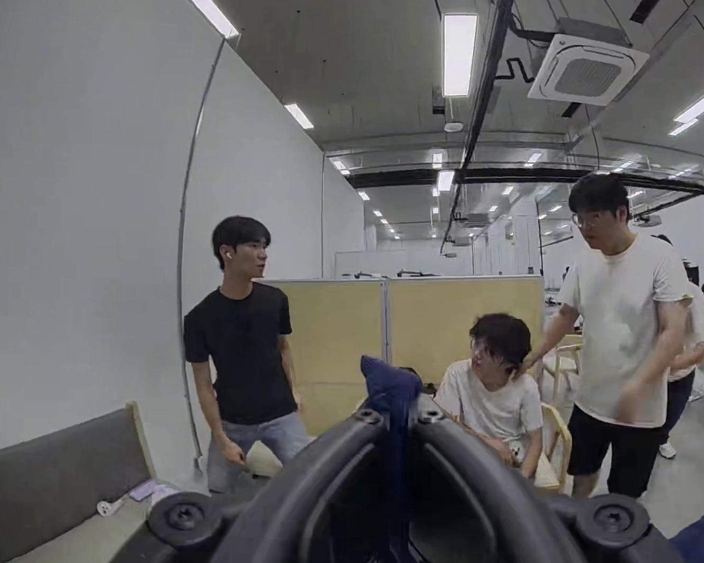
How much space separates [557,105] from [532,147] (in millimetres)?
1234

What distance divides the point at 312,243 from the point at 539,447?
300.6 cm

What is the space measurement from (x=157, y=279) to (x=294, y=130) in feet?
7.289

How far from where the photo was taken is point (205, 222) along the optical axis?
5.719ft

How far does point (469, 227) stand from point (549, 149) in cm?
269.5

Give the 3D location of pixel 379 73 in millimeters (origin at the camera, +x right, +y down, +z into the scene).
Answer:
(391, -3847, 4701)

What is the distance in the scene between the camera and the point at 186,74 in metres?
1.358

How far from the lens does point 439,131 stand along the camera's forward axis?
640.2cm

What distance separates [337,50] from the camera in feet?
13.579

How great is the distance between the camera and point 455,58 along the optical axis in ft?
7.082

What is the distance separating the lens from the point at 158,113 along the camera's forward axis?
124.7 cm

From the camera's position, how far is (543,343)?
1112mm

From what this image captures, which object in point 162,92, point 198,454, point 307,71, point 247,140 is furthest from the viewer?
point 307,71

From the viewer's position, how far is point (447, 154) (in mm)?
6094

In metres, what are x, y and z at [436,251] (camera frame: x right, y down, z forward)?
(1.903, -0.686, 6.633)

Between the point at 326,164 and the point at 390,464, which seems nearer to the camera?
the point at 390,464

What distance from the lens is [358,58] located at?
433.7 cm

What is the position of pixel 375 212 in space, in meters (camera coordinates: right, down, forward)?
(0.513, -1.589, 6.809)

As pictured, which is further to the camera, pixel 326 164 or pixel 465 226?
pixel 465 226

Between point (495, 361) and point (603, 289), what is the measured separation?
0.506 meters

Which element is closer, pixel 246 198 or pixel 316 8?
pixel 246 198

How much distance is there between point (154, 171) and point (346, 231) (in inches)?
143.17

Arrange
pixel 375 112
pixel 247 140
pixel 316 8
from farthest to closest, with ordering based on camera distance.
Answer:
pixel 375 112
pixel 316 8
pixel 247 140
